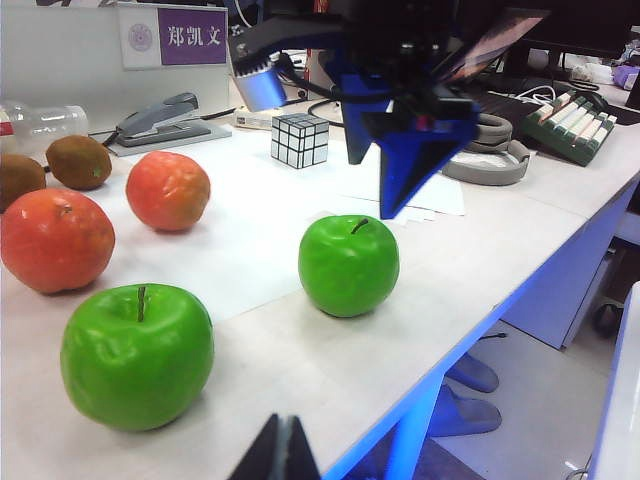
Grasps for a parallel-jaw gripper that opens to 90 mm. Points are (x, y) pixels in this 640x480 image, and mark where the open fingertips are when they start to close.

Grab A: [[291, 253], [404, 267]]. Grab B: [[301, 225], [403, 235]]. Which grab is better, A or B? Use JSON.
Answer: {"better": "A", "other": "misses"}

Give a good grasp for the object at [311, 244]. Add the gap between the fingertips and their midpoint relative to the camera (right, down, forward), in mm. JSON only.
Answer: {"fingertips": [[290, 254], [405, 271]], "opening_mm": 90, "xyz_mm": [15, 17, 351]}

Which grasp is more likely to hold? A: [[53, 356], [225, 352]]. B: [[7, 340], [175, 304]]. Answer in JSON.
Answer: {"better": "A", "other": "slips"}

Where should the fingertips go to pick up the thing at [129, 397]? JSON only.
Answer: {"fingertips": [[48, 377], [223, 337]]}

